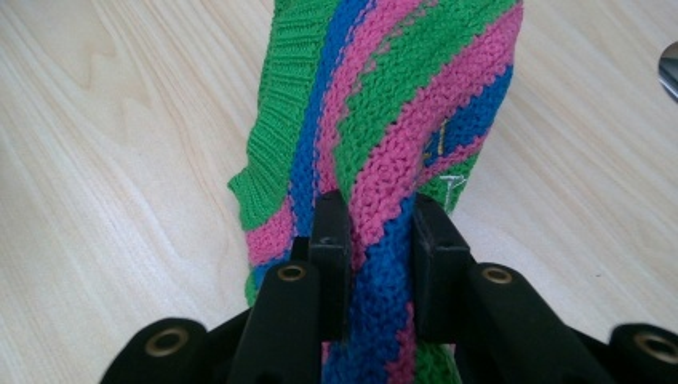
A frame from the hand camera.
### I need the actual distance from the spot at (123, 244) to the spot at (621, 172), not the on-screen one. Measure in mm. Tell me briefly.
About 261 millimeters apart.

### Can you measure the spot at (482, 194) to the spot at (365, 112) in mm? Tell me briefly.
About 116 millimeters.

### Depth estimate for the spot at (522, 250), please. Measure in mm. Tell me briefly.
I'd estimate 173 millimeters.

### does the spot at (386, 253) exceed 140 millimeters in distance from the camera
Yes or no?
no

